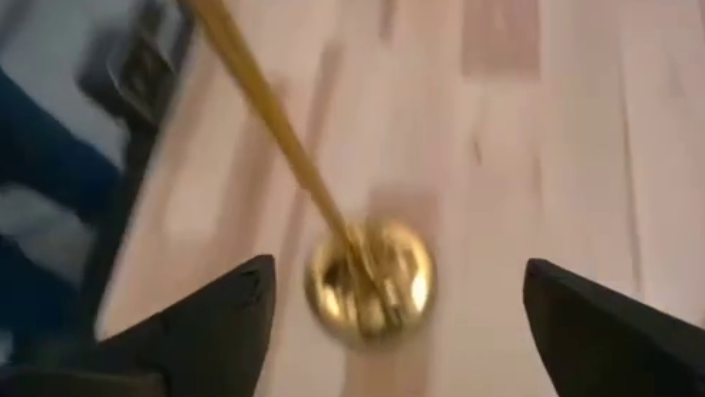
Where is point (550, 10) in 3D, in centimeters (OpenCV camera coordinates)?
(12.3, -11.6, 28.4)

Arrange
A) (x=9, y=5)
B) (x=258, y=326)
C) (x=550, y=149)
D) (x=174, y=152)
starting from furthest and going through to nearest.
(x=9, y=5) → (x=174, y=152) → (x=550, y=149) → (x=258, y=326)

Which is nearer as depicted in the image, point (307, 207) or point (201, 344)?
point (201, 344)

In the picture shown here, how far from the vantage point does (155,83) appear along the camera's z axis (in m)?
0.28

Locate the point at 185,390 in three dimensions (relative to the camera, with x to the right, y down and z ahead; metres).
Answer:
(-0.023, 0.026, 0.064)

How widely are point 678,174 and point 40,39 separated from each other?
1.95 meters

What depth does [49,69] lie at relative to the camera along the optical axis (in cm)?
154.9

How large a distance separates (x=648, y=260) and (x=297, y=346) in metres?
0.17

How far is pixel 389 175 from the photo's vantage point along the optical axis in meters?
0.26

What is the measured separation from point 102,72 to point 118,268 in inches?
4.36

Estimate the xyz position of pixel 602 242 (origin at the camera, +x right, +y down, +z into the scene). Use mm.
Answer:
(122, 22, 223)

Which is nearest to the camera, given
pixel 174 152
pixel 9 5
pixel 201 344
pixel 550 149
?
pixel 201 344

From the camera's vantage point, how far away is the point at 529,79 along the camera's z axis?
0.27 metres

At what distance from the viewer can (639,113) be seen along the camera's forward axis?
0.806 feet

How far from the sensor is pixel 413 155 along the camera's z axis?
262mm

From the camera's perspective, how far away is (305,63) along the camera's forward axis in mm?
304

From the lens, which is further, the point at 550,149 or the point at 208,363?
the point at 550,149

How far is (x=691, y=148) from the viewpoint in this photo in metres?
0.23

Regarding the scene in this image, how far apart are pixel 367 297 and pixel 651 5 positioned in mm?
240

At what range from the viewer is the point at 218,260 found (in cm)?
25.8

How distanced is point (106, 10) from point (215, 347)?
74.12 inches

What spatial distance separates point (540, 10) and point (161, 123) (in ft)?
0.81

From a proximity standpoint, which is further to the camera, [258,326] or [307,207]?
[307,207]
